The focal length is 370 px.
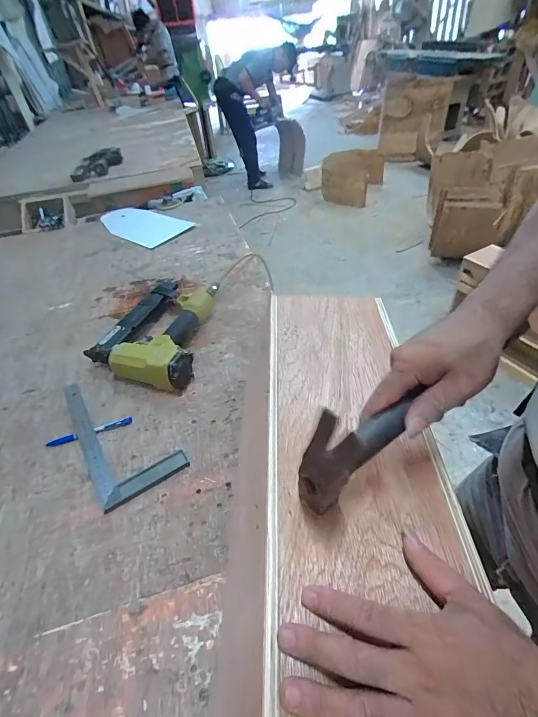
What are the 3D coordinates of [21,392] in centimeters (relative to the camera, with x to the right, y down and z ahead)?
(-47.8, 6.5, 71.7)

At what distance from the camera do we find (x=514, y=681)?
8.55 inches

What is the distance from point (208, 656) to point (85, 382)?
0.52 metres

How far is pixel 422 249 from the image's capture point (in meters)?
2.38

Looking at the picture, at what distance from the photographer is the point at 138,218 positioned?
129.4 centimetres

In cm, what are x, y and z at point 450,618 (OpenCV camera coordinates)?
(12.0, 17.2, 24.5)

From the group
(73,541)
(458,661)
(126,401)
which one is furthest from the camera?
(126,401)

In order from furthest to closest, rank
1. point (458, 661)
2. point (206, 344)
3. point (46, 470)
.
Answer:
point (206, 344) > point (46, 470) > point (458, 661)

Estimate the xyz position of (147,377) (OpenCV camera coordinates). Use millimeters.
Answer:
(-225, 35, 689)

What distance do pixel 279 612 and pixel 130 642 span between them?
257 millimetres

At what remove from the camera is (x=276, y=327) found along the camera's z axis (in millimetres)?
523

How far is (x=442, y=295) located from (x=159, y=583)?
1978mm

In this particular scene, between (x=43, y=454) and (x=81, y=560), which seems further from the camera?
(x=43, y=454)

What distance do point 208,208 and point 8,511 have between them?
107.1cm

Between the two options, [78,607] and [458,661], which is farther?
[78,607]

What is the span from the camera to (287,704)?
9.20 inches

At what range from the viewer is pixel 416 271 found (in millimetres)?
2163

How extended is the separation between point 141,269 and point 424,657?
3.374ft

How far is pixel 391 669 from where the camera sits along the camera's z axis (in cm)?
23.0

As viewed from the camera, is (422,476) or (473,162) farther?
(473,162)

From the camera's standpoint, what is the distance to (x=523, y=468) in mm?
332

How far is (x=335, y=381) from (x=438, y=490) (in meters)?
0.16

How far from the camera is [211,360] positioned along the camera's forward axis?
75.1 cm
